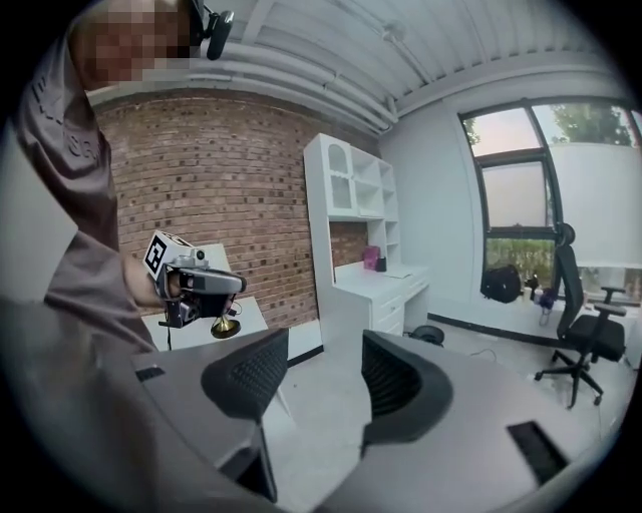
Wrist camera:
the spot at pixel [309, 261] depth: 1.33 m
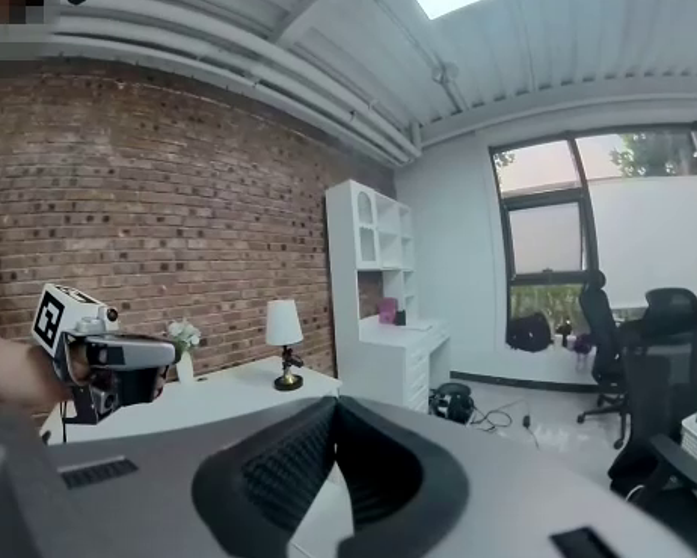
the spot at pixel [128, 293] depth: 0.80 m
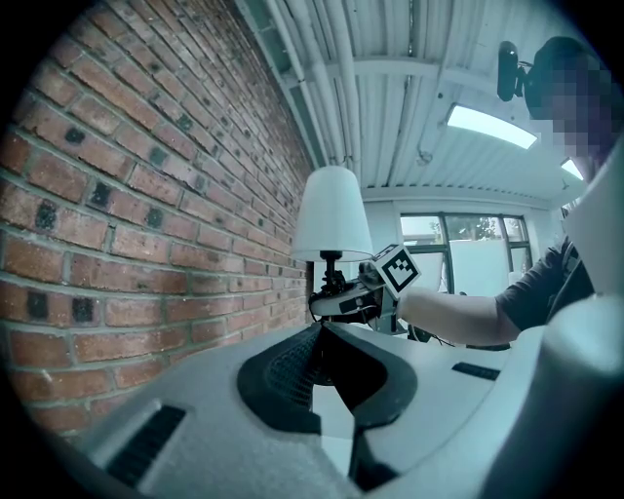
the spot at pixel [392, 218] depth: 2.26 m
